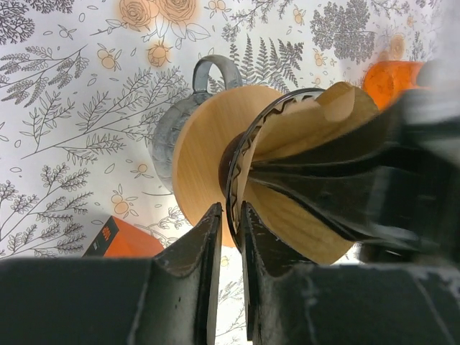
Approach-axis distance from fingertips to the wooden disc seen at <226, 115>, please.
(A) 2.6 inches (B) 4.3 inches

A

